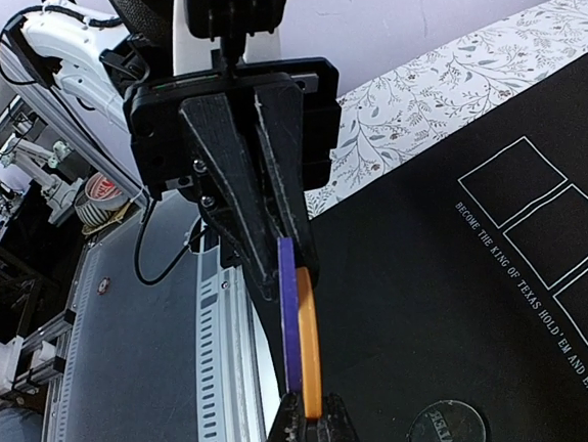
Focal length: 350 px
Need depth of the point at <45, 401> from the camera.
~52.0 centimeters
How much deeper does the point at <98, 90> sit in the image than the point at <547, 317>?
~14.6 centimeters
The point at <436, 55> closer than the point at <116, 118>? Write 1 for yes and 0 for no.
0
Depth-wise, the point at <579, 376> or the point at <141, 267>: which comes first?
the point at <579, 376>
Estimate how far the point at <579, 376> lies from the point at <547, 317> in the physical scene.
~5.5 centimeters
